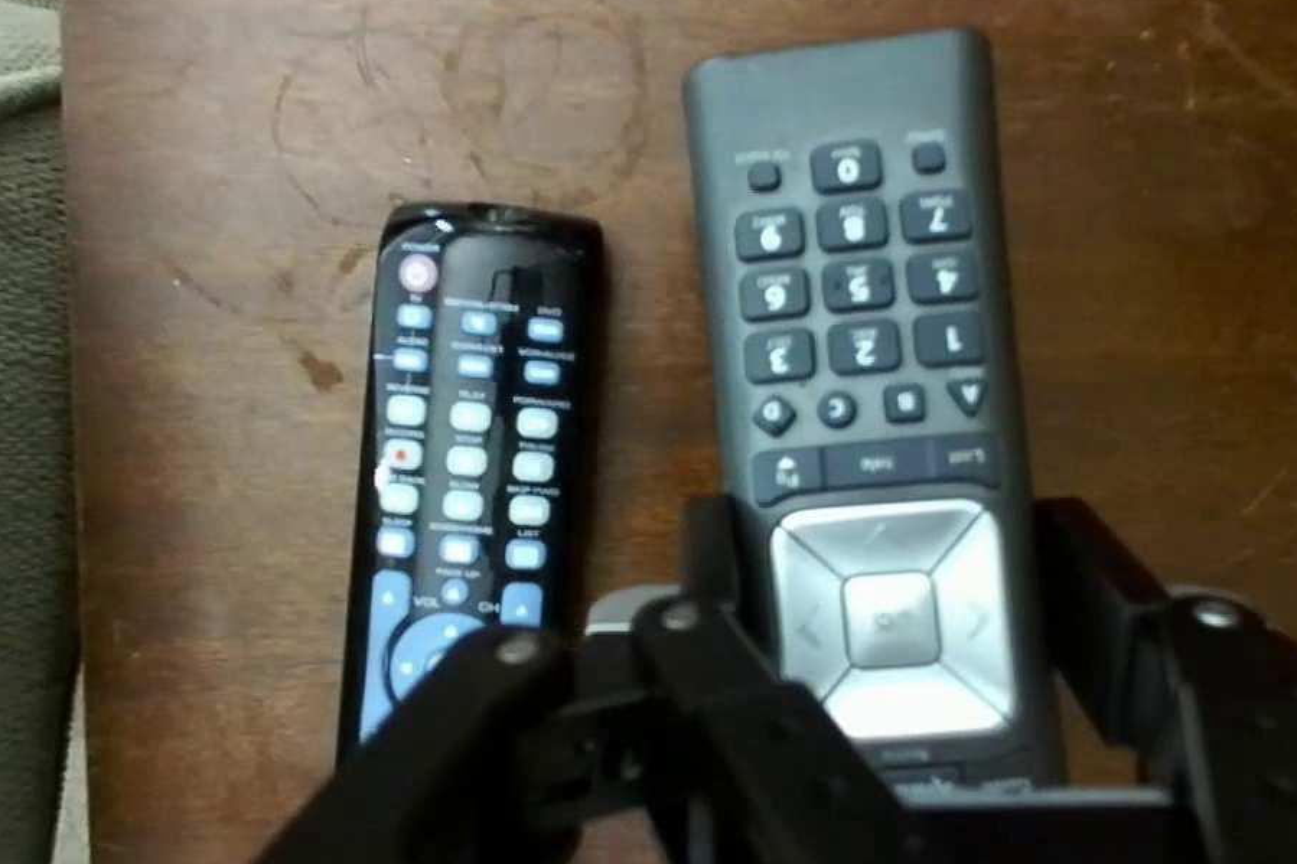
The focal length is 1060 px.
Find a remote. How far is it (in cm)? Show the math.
Position in the image: (840, 130)
Edges: (720, 436), (1020, 405)
Apparent size = √((1020 − 720)² + (436 − 405)²) = 302 px
True size ≈ 4.6 cm
Depth = focal length × true size / apparent size = 1060 × 4.6 / 302 = 16.1 cm
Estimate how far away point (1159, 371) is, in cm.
26.2
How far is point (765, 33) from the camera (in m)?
0.26
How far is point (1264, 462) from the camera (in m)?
0.26
